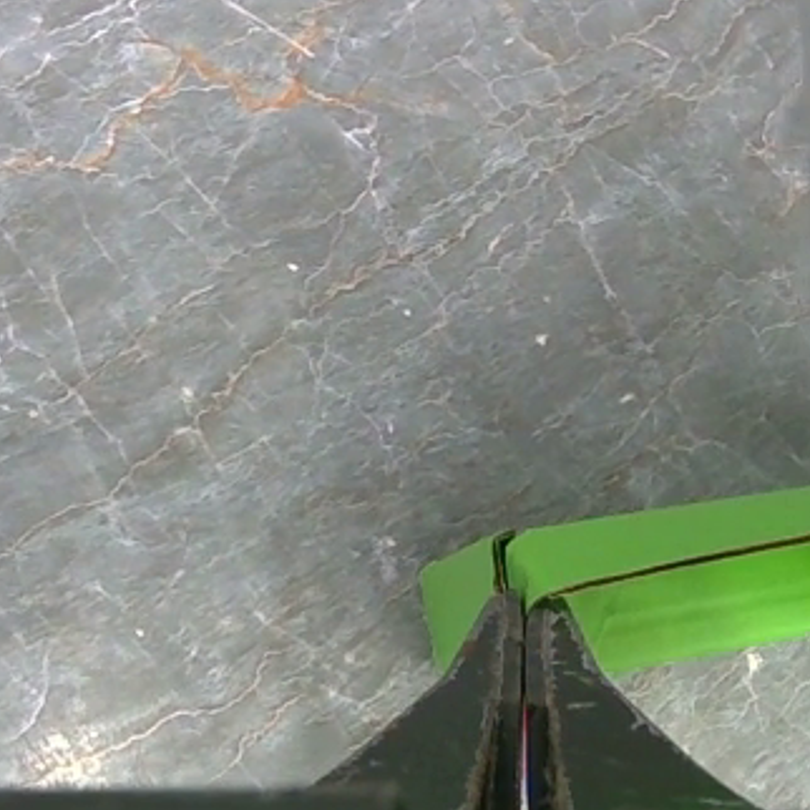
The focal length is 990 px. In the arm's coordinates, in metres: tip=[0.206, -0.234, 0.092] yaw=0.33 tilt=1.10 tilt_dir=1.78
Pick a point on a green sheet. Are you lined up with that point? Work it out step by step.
Green sheet: pixel (687, 582)
Spot straight below the gripper: (446, 658)
Offset right in the picture ≈ 0.028 m
Offset up in the picture ≈ 0.008 m
Picture right, in the arm's axes = (cos(yaw), sin(yaw)) = (cos(0.33), sin(0.33)) = (0.946, 0.324)
Picture up, in the arm's axes = (-sin(yaw), cos(yaw)) = (-0.324, 0.946)
Move = offset right * picture right + offset up * picture up = 0.028 * (0.946, 0.324) + 0.008 * (-0.324, 0.946) = (0.024, 0.017) m
New position = tip + move = (0.206, -0.234) + (0.024, 0.017) = (0.230, -0.217) m
Length of the move = sqrt(0.024^2 + 0.017^2) = 0.029 m
Lined up (within 0.02 m)? 0.029 >= 0.02, so no
